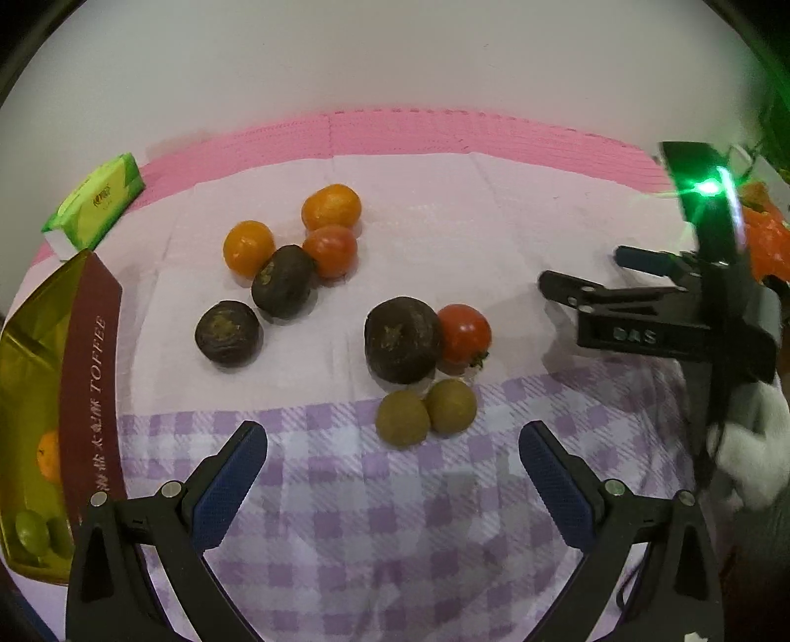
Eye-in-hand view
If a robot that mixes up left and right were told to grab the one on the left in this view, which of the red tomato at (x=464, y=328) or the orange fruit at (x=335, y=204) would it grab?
the red tomato

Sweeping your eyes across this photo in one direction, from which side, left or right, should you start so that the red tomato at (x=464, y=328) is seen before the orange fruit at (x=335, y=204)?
right

